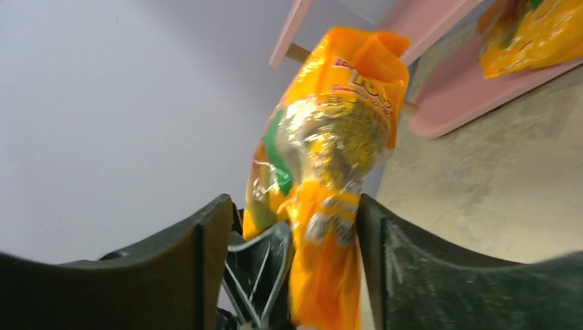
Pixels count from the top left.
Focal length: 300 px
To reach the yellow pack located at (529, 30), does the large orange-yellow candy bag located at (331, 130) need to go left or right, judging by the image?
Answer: Right
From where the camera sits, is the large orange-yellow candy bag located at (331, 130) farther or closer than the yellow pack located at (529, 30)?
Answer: Closer
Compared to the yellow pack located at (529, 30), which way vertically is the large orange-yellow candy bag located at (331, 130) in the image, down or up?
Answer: Down
